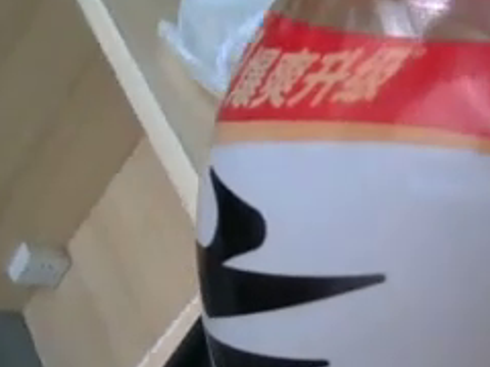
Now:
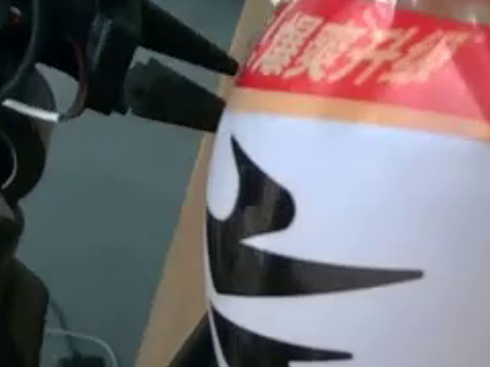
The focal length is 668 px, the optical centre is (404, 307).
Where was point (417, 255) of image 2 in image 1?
moved
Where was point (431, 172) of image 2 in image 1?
moved
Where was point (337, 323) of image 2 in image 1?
moved
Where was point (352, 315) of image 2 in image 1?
moved
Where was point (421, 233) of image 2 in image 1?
moved
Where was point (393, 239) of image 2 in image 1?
moved
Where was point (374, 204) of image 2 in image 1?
moved
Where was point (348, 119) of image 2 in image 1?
moved
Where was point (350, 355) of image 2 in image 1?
moved
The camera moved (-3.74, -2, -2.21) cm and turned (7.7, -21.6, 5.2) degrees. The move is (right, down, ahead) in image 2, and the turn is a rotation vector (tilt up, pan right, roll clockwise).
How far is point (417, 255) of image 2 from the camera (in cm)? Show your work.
Same point in image 1: it moved, so can't triangulate
Estimated depth ~ 6.3 cm
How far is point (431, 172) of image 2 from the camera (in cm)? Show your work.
Same point in image 1: it moved, so can't triangulate
Estimated depth ~ 6.1 cm
